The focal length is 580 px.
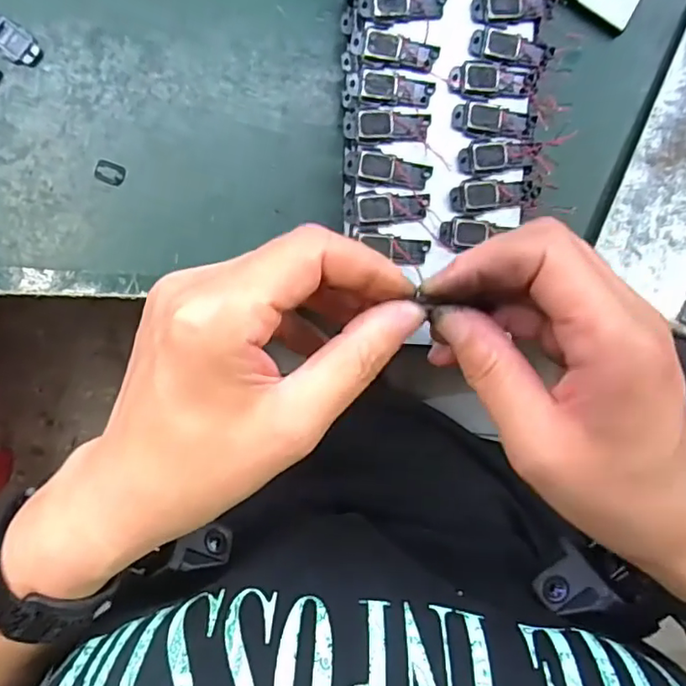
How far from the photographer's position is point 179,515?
0.625 feet

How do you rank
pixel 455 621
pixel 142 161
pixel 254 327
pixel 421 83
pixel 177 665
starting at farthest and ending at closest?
pixel 142 161 > pixel 421 83 > pixel 455 621 > pixel 177 665 > pixel 254 327

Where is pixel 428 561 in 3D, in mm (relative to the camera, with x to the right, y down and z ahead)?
(40, 102, 272)

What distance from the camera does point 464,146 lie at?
274 mm

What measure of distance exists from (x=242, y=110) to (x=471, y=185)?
0.411 feet

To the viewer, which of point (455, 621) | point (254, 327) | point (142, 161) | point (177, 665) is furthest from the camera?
point (142, 161)

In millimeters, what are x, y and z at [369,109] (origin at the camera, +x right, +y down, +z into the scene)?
(12, -107, 265)

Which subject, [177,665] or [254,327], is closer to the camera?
[254,327]

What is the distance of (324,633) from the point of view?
213mm

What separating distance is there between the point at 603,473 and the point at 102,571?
0.564ft

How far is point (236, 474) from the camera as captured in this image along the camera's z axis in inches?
7.32

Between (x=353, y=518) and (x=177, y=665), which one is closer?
(x=177, y=665)

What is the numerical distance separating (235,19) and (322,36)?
0.148ft

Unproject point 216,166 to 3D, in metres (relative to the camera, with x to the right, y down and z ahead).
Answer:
(-0.067, -0.093, 0.303)

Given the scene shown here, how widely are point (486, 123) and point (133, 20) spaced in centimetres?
18.3

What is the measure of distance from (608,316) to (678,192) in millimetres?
194

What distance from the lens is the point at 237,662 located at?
199 millimetres

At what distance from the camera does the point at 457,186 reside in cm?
27.4

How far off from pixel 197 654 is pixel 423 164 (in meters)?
0.223

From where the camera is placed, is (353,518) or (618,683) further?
(353,518)

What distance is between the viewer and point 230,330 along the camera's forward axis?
168 mm

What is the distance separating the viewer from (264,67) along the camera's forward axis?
300 millimetres

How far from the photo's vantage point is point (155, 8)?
0.292 meters
